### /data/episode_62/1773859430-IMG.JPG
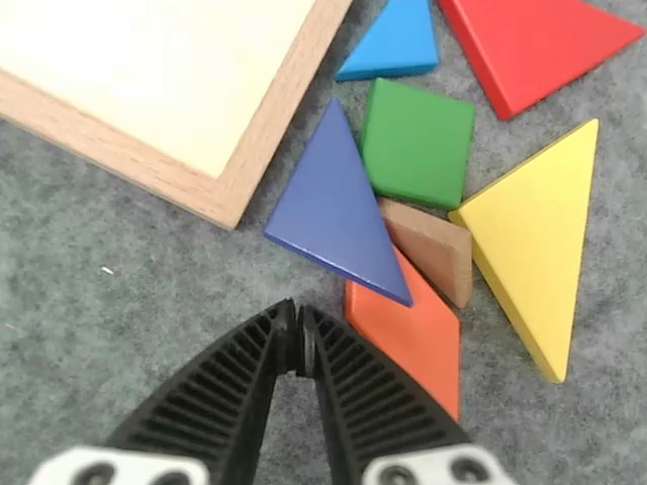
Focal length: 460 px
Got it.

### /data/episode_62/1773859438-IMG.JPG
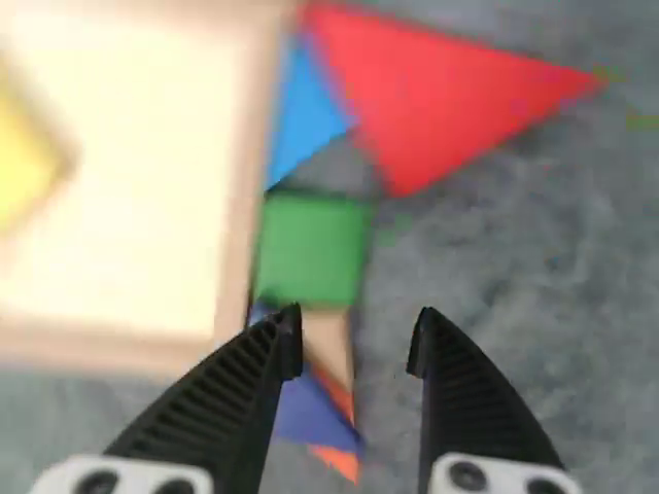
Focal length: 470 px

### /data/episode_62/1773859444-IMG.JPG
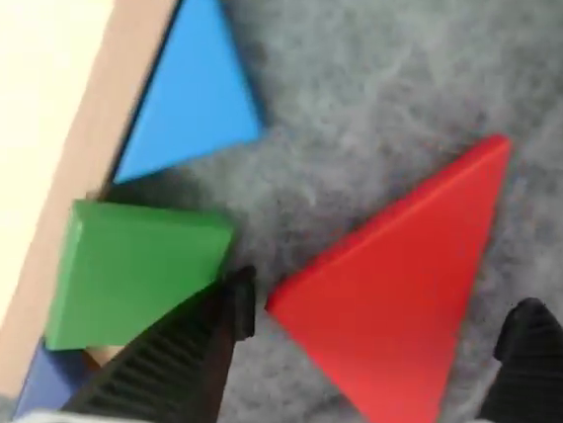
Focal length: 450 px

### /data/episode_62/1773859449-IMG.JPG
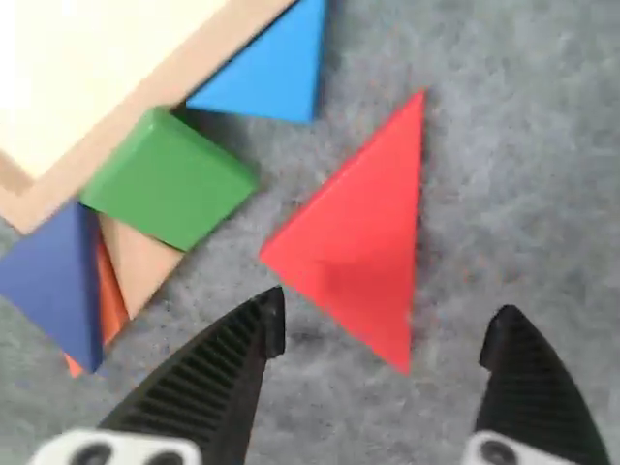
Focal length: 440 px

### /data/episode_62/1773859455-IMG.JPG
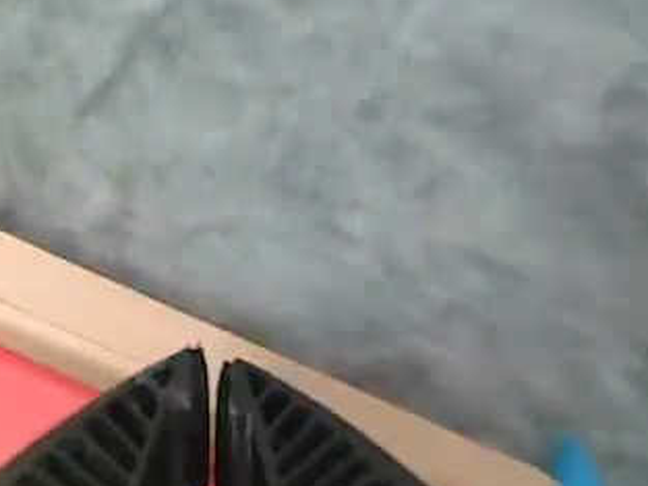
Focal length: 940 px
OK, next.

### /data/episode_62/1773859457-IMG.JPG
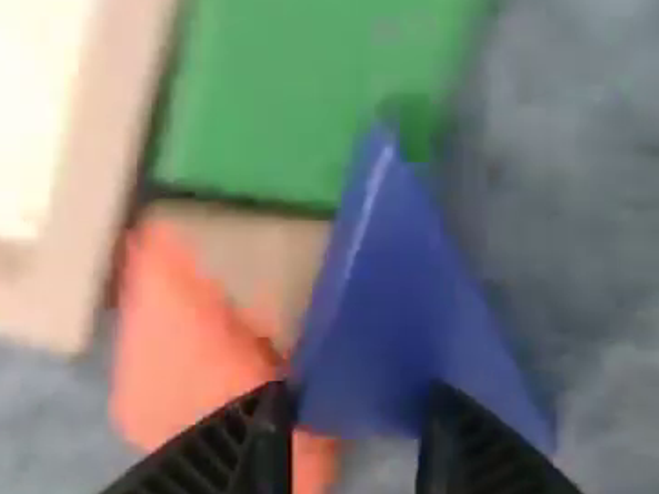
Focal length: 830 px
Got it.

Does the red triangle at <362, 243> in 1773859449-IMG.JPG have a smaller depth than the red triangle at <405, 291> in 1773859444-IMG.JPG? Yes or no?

No.

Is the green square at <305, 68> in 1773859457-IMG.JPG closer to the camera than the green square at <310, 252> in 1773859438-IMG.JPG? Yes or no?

Yes.

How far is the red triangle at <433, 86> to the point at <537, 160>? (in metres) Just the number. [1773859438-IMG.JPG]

0.04

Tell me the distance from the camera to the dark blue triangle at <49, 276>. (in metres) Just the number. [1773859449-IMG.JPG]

0.14

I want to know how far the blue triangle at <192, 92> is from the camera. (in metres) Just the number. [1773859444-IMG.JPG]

0.09

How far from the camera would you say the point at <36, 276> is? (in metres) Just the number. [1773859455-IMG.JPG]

0.15

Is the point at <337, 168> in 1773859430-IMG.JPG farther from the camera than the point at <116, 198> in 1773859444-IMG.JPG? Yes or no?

Yes.

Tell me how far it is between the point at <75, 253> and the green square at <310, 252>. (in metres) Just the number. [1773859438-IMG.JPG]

0.08

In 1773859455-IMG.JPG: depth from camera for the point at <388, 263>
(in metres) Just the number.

0.17

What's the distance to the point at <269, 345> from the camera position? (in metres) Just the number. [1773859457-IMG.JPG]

0.13

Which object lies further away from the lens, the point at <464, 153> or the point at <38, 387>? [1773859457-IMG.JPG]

point at <38, 387>

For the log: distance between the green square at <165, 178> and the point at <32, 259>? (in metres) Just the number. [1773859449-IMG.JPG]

0.05

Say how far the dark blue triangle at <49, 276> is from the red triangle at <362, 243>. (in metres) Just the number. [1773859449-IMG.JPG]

0.10

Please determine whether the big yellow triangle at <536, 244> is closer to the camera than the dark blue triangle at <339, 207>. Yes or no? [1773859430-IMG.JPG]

No.

